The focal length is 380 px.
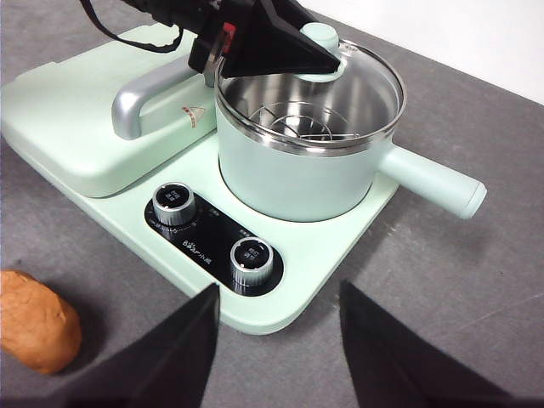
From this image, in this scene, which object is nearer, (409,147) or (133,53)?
(133,53)

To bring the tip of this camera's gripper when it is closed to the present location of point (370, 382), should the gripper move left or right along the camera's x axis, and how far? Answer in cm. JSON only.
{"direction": "right", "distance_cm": 2.1}

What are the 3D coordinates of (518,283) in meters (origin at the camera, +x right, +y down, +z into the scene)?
(0.237, 0.080, 0.381)

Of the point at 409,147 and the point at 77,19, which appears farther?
the point at 77,19

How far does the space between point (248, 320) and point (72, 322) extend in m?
0.132

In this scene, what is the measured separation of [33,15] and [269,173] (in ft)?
1.935

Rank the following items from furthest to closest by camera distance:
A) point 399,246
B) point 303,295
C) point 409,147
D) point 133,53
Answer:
point 409,147 > point 133,53 > point 399,246 > point 303,295

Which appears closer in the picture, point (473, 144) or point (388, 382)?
point (388, 382)

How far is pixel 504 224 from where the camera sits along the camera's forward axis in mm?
429

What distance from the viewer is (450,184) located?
0.967 ft

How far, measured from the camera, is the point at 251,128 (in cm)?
27.8

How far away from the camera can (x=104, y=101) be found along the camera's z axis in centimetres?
36.3

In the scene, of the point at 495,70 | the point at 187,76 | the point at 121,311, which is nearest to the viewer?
the point at 121,311

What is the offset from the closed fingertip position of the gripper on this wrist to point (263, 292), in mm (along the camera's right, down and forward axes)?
(-12, 38, 166)

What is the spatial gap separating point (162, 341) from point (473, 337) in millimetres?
335

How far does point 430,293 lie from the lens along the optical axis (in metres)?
0.365

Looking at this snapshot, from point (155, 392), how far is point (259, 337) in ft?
0.857

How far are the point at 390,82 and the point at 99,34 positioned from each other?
497 millimetres

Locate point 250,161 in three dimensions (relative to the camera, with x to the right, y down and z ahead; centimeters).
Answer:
(-2.2, -3.2, 30.1)

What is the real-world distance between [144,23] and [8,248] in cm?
45.0

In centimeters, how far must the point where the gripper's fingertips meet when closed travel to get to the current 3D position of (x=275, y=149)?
16.9

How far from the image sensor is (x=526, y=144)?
0.526 metres

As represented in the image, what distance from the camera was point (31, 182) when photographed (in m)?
0.408

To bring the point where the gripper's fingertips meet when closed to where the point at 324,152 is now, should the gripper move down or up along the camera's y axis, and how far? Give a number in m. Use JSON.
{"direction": "up", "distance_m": 0.066}

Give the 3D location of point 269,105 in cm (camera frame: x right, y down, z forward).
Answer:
(-0.9, -9.4, 37.0)

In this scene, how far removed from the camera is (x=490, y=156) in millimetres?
503

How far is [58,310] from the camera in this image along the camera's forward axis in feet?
0.914
